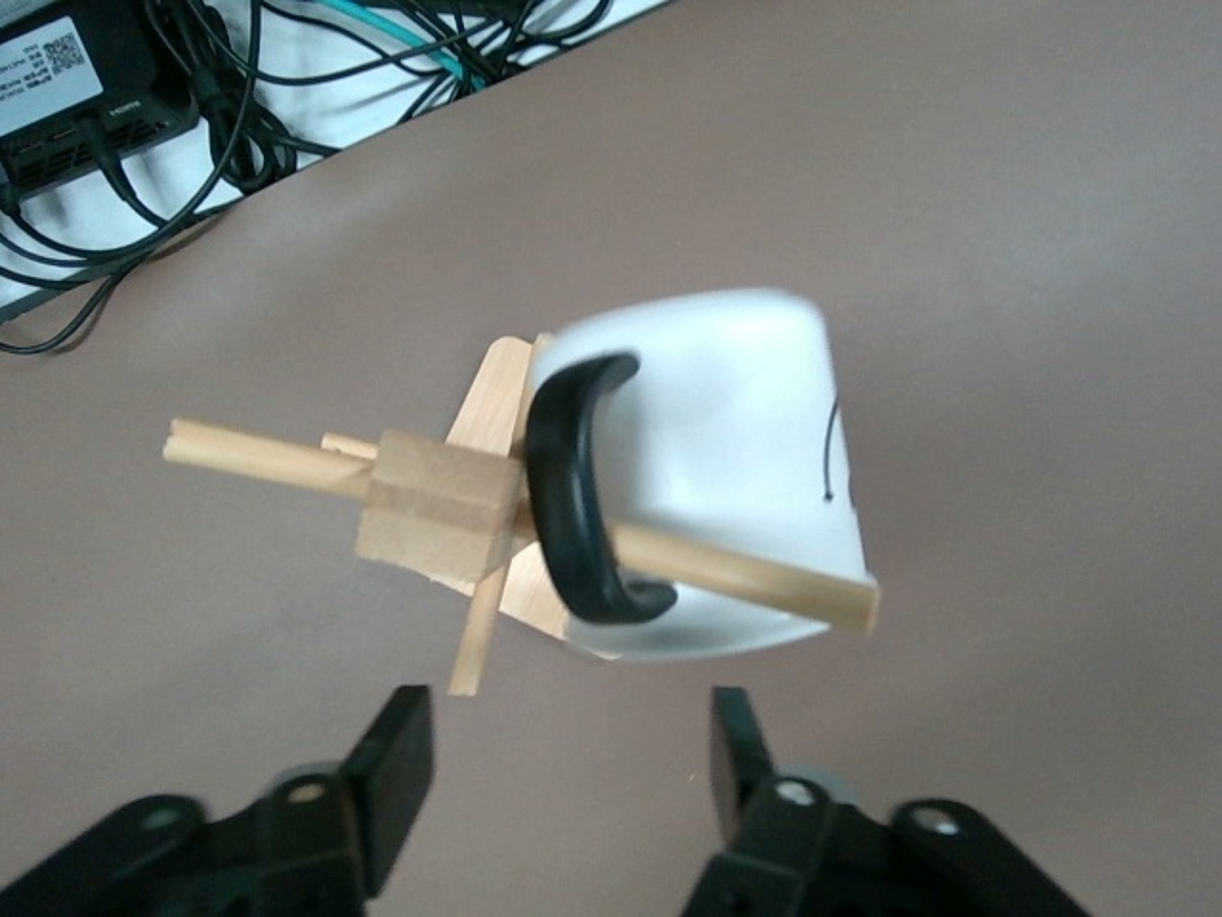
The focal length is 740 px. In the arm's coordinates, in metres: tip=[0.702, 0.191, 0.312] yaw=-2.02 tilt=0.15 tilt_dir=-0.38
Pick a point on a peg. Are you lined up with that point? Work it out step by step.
Peg: pixel (764, 574)
Going straight down, the gripper lands at: (608, 593)
Error right in the picture ≈ 0.041 m
Error up in the picture ≈ 0.039 m
Picture right, in the arm's axes = (cos(yaw), sin(yaw)) = (cos(-2.02), sin(-2.02)) = (-0.434, -0.901)
Picture up, in the arm's axes = (-sin(yaw), cos(yaw)) = (0.901, -0.434)
Move = error right × picture right + error up × picture up = 0.041 × (-0.434, -0.901) + 0.039 × (0.901, -0.434) = (0.017, -0.054) m
Target = tip + move = (0.702, 0.191) + (0.017, -0.054) = (0.719, 0.137) m
Distance to move = √(0.017² + (-0.054)²) = 0.057 m
Lined up (within 0.02 m)? 0.057 ≥ 0.02, so no
